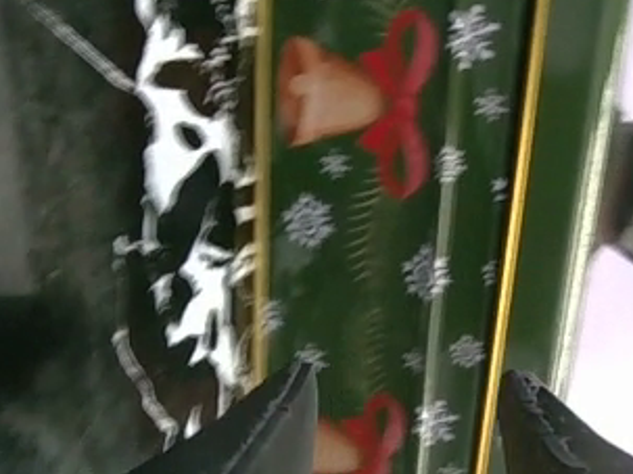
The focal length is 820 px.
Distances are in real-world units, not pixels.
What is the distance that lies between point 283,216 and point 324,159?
0.02 meters

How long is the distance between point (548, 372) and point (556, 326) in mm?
10

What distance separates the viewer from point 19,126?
4.73 inches

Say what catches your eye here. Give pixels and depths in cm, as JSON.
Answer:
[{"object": "tin", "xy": [393, 186], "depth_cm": 15.9}]

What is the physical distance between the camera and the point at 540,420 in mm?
107

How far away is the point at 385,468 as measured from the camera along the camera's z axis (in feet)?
0.59

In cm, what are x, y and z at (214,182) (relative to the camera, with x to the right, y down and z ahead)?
(-2.0, -1.1, 16.7)

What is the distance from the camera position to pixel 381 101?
15.6 cm

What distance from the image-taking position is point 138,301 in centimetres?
15.1

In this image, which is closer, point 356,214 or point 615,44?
point 615,44

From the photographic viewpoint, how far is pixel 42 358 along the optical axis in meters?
0.13

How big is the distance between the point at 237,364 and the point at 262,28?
7.4 cm

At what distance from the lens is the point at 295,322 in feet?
0.58

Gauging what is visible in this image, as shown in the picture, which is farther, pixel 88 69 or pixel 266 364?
pixel 266 364

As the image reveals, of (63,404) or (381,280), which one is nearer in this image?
(63,404)

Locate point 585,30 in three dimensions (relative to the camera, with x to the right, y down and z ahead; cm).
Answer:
(4.7, -3.6, 13.9)

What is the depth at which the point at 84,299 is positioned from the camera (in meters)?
0.14

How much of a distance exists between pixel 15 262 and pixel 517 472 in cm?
8.0
